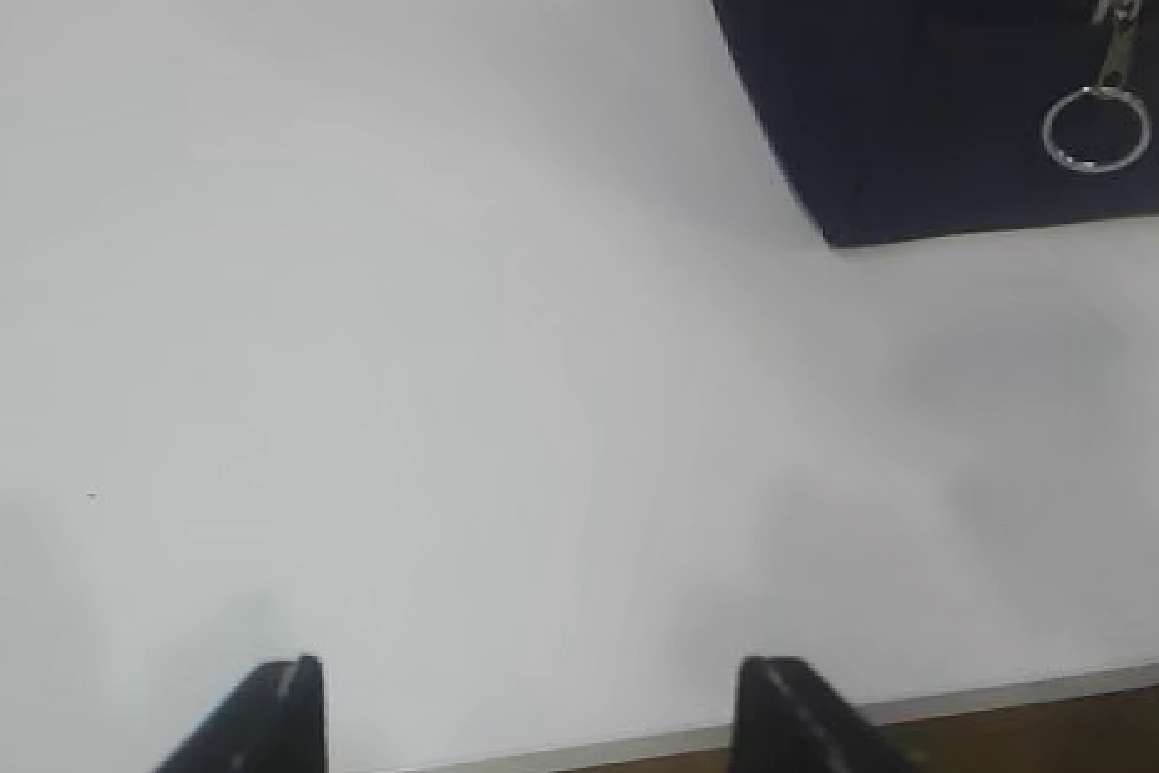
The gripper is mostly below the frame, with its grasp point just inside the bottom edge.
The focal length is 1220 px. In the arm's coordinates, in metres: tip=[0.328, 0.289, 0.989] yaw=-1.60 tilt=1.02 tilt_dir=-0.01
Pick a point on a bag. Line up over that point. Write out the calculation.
Bag: pixel (973, 46)
Spot straight below the gripper: below the image
Error right in the image ≈ 0.130 m
Error up in the image ≈ 0.261 m
Image right, in the arm's axes = (cos(yaw), sin(yaw)) = (cos(-1.60), sin(-1.60)) = (-0.029, -1.000)
Image up, in the arm's axes = (-sin(yaw), cos(yaw)) = (1.000, -0.029)
Move = error right × image right + error up × image up = 0.130 × (-0.029, -1.000) + 0.261 × (1.000, -0.029) = (0.257, -0.138) m
New position = tip + move = (0.328, 0.289) + (0.257, -0.138) = (0.585, 0.151) m
Distance to move = √(0.257² + (-0.138)²) = 0.292 m
Lined up to begin with (within 0.02 m)? 0.292 ≥ 0.02, so no
